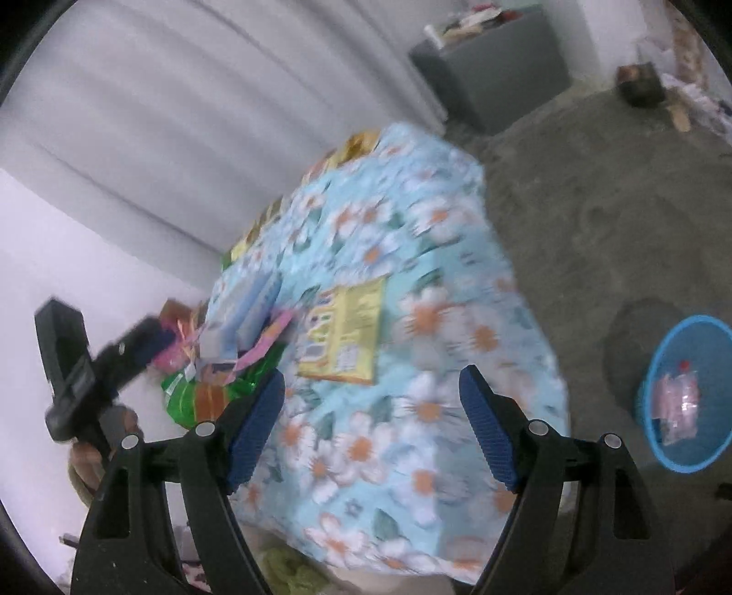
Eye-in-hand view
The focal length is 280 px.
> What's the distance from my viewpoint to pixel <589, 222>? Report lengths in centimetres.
56.5cm.
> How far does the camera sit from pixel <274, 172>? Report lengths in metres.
1.028m.
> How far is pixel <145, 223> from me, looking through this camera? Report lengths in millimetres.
963mm.
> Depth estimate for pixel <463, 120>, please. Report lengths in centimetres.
97.4cm.
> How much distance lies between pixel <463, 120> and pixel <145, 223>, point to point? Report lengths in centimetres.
151.1cm.
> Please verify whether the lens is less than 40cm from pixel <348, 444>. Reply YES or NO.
YES.
